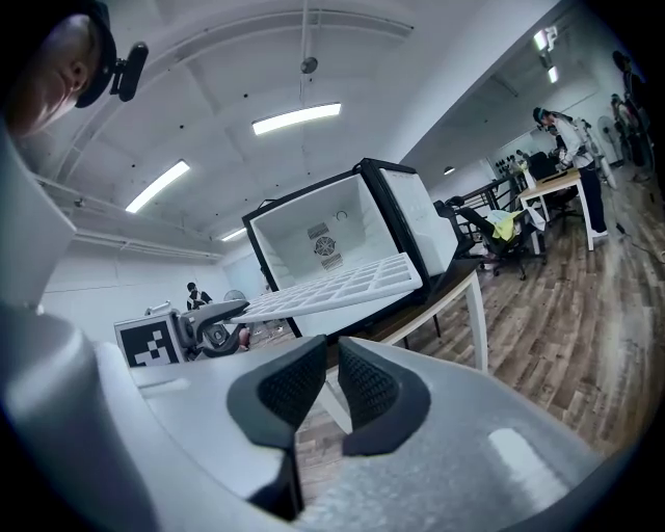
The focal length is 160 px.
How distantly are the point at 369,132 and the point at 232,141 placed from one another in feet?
9.34

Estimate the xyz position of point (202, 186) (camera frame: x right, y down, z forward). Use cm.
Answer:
(-283.7, -159.6, 265.7)

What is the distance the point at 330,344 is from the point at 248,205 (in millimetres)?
5139

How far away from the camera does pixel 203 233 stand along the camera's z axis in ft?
13.84

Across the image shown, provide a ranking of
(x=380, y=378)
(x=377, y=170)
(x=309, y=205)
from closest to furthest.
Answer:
1. (x=380, y=378)
2. (x=377, y=170)
3. (x=309, y=205)

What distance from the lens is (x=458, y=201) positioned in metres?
1.35

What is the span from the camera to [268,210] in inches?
17.28

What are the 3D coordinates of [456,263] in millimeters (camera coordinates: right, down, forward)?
(537, 17, 572)

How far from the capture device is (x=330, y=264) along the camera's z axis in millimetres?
649

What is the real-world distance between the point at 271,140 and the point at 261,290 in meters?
4.22

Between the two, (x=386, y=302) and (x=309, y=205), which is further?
(x=309, y=205)

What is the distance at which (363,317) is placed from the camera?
446 millimetres

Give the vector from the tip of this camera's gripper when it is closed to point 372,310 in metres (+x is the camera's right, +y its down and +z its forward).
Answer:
(0.128, 0.098, 0.341)

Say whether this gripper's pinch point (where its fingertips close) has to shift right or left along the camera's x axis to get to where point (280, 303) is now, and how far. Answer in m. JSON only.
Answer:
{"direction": "left", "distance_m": 0.059}

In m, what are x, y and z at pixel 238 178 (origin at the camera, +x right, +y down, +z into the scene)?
(-2.207, -1.921, 3.136)

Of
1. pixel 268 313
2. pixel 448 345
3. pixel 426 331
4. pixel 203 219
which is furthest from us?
pixel 203 219

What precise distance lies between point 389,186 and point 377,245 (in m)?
0.22

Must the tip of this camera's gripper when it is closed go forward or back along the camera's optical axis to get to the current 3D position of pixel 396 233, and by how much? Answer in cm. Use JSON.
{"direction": "forward", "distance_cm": 32.7}

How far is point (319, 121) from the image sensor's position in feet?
8.02

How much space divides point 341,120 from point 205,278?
577.8 centimetres

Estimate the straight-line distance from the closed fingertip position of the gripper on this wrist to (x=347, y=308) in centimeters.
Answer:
35.5

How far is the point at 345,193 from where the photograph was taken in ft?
1.75

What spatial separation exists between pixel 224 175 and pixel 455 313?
4526 millimetres

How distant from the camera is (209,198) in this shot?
316.3 cm

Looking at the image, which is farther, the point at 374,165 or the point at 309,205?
the point at 309,205

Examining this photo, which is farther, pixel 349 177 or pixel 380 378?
pixel 349 177

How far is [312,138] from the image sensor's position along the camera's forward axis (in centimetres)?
289.7
